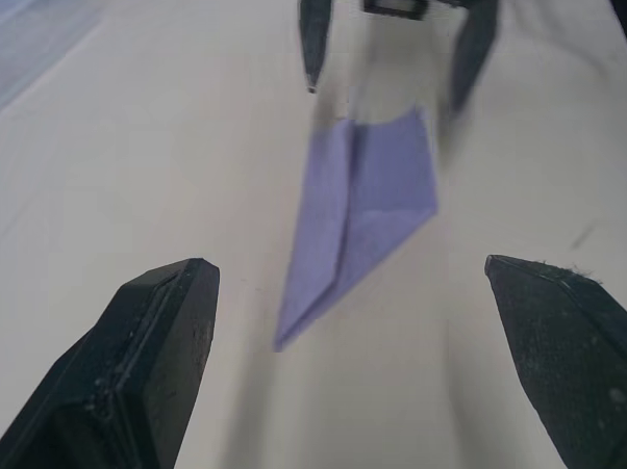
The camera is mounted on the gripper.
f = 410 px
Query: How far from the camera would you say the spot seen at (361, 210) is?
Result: About 214 mm.
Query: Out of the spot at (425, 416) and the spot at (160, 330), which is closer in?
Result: The spot at (160, 330).
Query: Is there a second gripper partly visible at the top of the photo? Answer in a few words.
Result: Yes, there is.
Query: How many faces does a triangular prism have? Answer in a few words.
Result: It has five faces.
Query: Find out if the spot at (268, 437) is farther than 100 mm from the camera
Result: Yes.
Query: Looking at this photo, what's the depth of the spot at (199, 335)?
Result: About 85 mm.
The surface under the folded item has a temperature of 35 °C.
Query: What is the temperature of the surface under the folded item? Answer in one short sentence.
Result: The surface is at 35 °C.
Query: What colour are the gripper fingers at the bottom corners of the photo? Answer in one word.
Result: Black
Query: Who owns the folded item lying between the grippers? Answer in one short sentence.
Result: The photo can't show who owns it.
